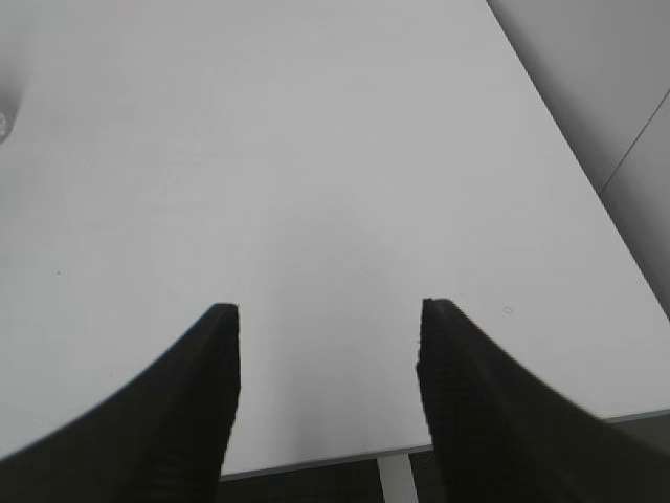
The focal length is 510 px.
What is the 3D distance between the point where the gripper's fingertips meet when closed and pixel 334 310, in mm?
263

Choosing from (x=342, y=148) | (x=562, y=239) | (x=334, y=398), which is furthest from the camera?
(x=342, y=148)

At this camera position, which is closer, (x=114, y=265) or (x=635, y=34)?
(x=114, y=265)

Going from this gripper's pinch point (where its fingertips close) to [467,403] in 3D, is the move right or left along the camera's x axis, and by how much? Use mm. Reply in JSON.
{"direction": "right", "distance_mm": 24}

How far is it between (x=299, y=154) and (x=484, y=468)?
1.368 ft

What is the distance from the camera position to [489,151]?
495mm

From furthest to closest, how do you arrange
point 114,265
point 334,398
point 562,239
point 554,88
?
1. point 554,88
2. point 562,239
3. point 114,265
4. point 334,398

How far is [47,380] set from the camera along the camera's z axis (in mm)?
339

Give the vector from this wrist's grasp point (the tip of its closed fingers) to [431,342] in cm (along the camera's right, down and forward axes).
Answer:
(2.1, -0.2, -1.2)

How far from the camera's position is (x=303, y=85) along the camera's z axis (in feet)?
1.777

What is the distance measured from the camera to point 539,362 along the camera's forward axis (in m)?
0.366

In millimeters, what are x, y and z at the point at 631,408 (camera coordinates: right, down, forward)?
(199, 119, 350)

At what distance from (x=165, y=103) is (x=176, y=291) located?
21.9 cm

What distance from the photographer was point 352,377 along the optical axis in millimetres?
352

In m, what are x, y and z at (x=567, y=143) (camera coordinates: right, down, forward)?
(0.246, -0.095, 0.552)

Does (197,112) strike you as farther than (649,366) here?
Yes

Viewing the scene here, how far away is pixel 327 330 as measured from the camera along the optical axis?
1.219 ft

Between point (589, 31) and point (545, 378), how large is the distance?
344 millimetres

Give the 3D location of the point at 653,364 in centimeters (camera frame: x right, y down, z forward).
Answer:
(22.6, 9.4, 37.0)

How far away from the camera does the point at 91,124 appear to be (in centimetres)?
48.7

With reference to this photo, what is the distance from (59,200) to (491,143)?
0.393m

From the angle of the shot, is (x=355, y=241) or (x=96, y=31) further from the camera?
(x=96, y=31)

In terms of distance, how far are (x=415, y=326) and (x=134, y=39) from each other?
444mm

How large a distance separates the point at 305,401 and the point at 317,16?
46.8 centimetres

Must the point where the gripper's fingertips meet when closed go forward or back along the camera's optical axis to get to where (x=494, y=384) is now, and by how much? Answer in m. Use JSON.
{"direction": "back", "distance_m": 0.038}

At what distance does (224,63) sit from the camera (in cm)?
55.6

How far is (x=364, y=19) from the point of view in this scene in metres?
0.625
